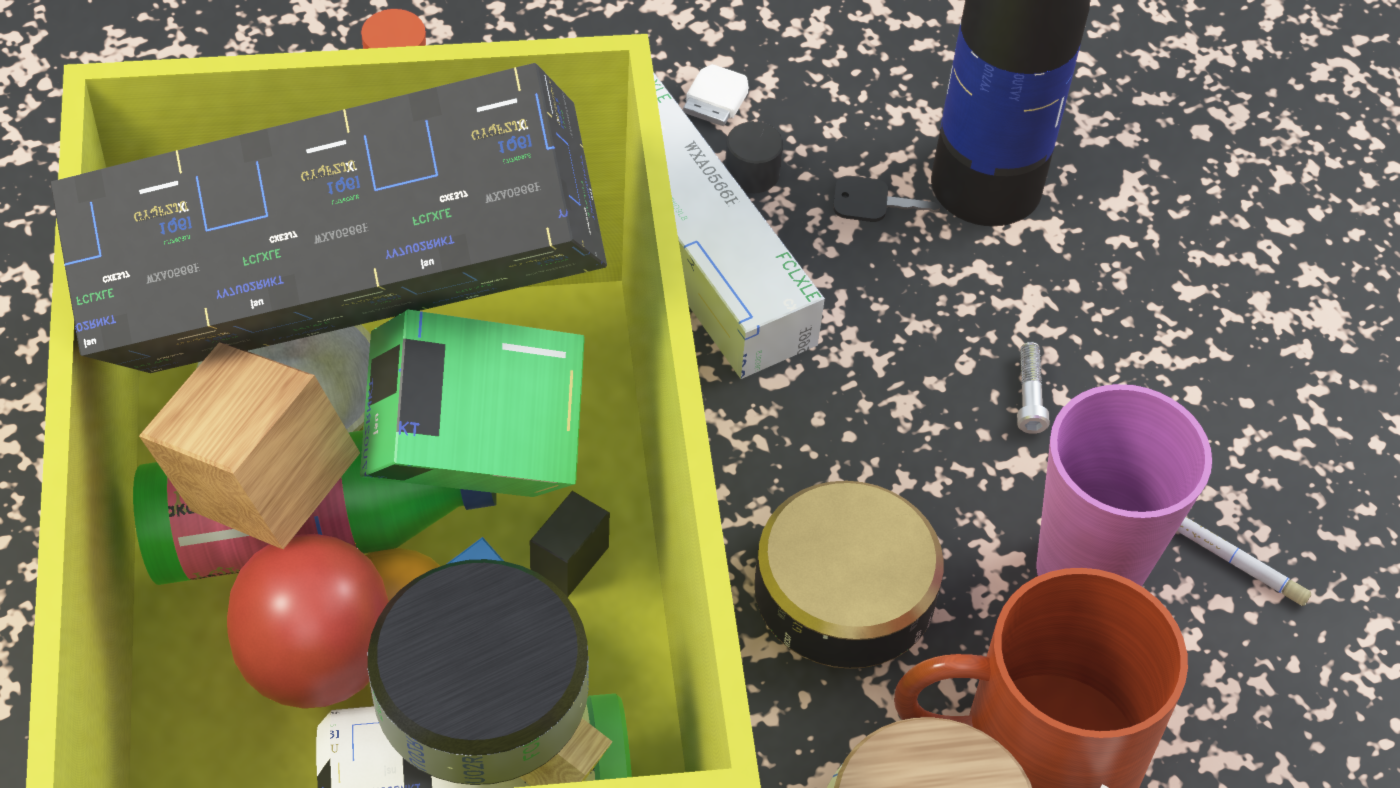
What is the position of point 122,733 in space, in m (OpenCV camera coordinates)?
(-0.248, 0.146, 0.997)

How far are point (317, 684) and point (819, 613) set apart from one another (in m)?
0.230

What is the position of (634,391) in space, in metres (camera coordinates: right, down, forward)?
(-0.032, -0.001, 1.143)

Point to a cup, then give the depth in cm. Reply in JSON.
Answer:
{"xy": [1122, 471], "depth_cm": 107.5}

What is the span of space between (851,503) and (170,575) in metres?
0.309

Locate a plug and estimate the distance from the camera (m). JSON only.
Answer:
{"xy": [716, 94], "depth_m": 1.255}

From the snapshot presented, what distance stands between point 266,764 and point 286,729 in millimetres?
19

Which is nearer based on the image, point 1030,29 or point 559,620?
point 559,620

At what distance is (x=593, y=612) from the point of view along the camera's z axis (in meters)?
1.068

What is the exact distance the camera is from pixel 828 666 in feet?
3.481

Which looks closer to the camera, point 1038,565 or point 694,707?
point 694,707

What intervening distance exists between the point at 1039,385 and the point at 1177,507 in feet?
0.529

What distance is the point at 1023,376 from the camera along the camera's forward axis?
3.779 ft

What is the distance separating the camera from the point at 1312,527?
1119mm

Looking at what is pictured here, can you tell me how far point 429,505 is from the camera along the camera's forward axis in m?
1.011

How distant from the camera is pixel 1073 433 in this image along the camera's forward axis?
41.20 inches

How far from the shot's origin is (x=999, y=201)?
3.954ft

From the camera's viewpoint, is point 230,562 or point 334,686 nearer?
point 334,686

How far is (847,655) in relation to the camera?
1.047m
